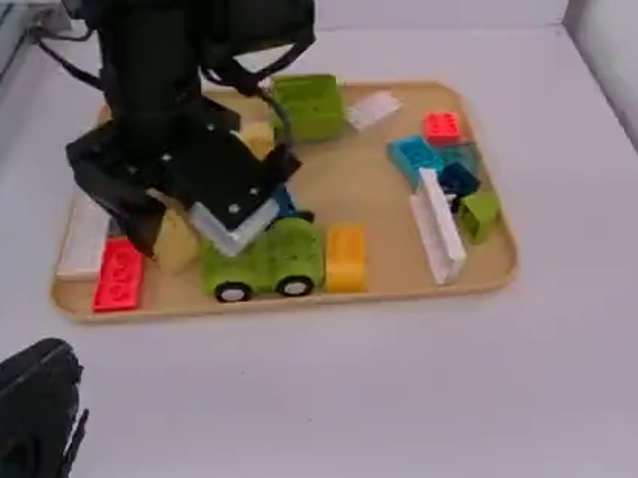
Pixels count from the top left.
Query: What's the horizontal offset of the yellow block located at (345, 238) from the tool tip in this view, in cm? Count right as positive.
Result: -1.6
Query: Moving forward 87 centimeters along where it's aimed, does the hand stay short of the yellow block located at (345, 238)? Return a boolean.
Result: false
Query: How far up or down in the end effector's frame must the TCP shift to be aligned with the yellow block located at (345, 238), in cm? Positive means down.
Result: 21.1
